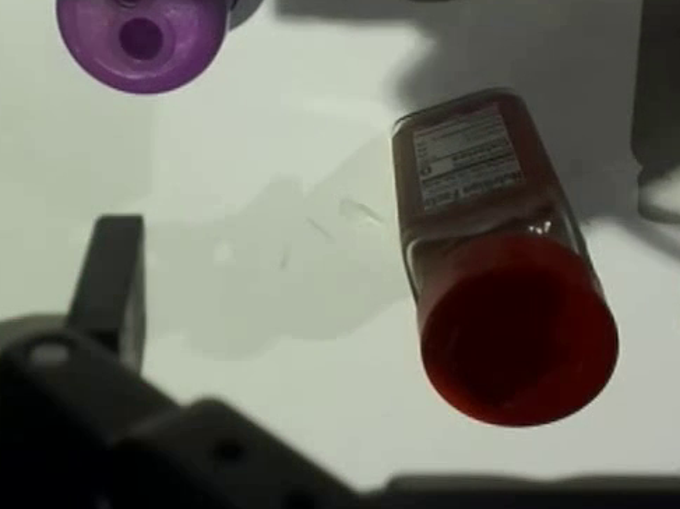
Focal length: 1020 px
**Question:** How wide does the red-capped jar at (513, 311) measure?
Options: 0.043 meters | 0.078 meters
**Answer:** 0.043 meters

